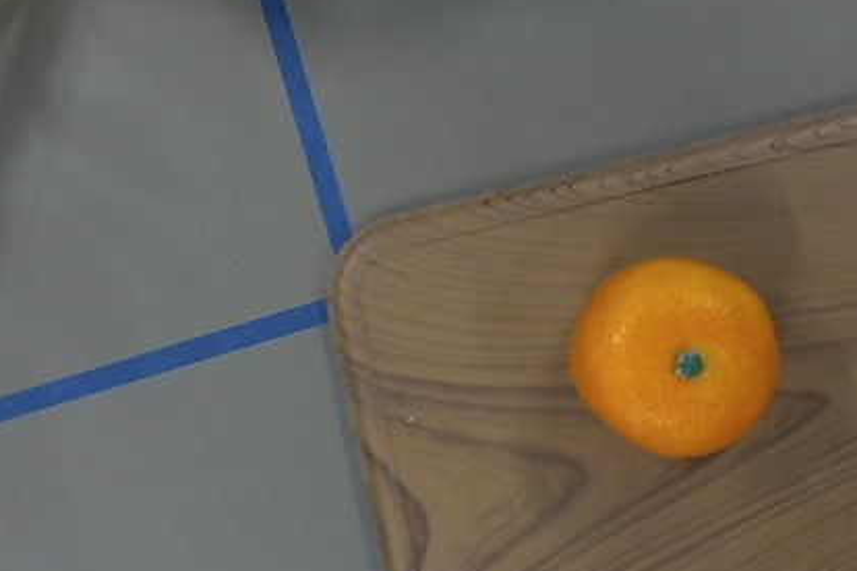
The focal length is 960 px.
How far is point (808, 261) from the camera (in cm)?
30.0
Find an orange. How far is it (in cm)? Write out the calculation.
Position in the image: (671, 344)
Endpoints: (582, 308), (769, 401)
Span in the image = √((769 - 582)² + (401 - 308)²) = 209 px
Actual span ≈ 6.0 cm
Depth = focal length · actual span / span in the image = 960 · 6.0 / 209 = 27.6 cm
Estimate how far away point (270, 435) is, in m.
0.304
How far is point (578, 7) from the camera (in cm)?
30.9
